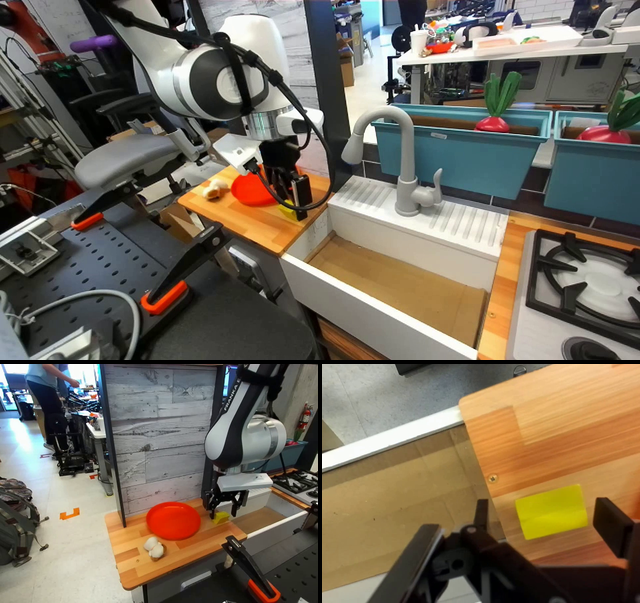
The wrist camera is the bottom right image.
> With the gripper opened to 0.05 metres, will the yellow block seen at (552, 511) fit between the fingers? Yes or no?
yes
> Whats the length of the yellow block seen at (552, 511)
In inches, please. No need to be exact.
2 inches
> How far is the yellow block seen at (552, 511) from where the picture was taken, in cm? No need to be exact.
19 centimetres
